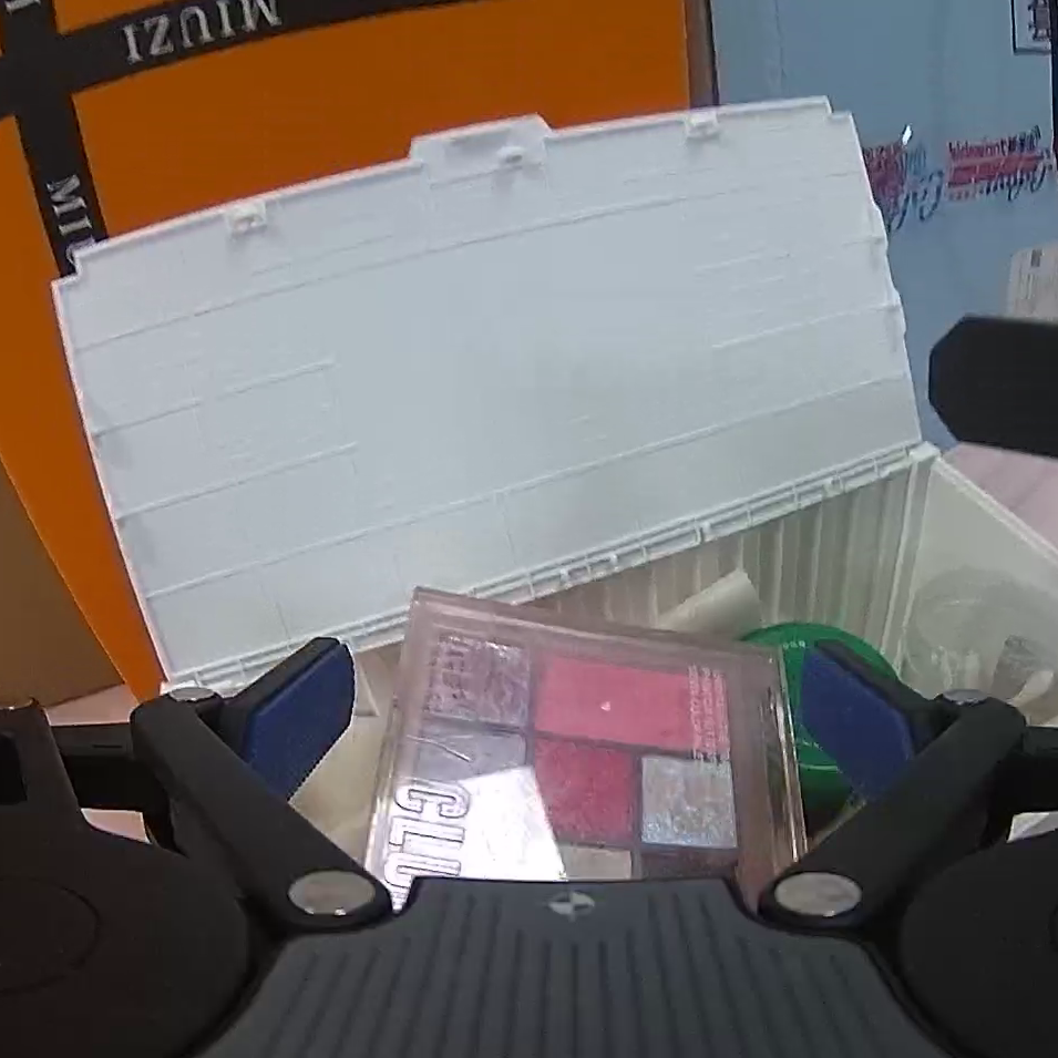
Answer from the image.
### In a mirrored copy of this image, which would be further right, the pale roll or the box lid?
the box lid

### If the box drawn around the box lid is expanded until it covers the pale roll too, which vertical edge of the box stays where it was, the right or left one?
left

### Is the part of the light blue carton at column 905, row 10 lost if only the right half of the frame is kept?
no

